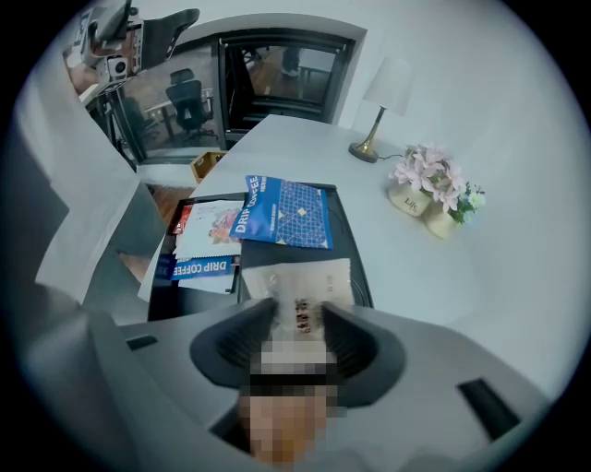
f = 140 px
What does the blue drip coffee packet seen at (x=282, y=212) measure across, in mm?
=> Probably around 109 millimetres.
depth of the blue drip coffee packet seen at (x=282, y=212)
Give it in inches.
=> That's 6.5 inches.
